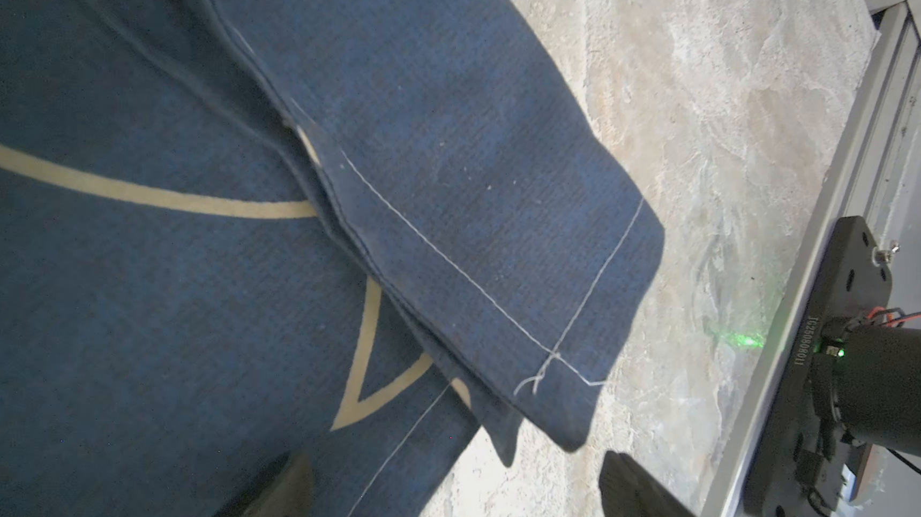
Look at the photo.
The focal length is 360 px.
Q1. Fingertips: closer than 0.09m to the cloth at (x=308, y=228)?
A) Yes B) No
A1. A)

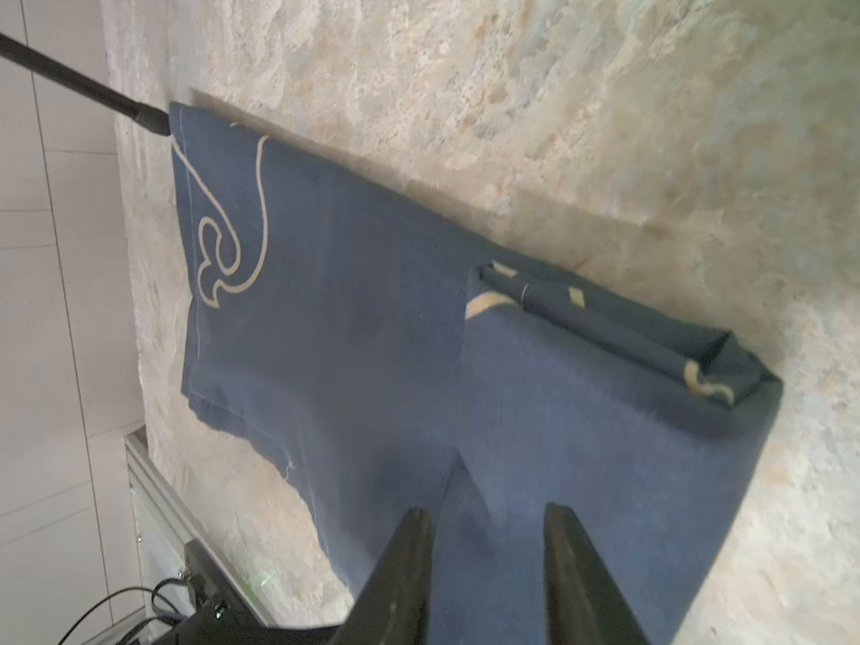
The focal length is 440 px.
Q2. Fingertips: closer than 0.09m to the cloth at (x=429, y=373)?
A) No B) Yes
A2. A)

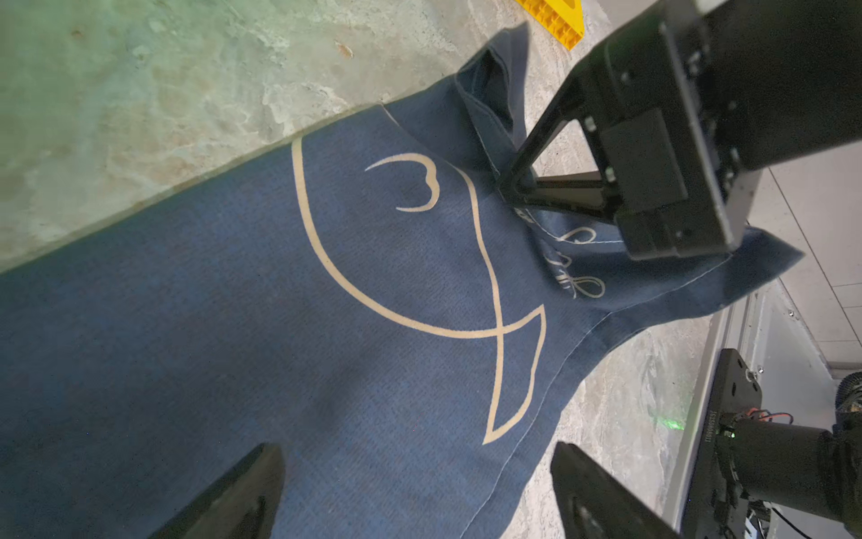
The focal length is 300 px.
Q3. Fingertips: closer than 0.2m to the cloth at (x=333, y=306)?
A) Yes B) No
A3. A)

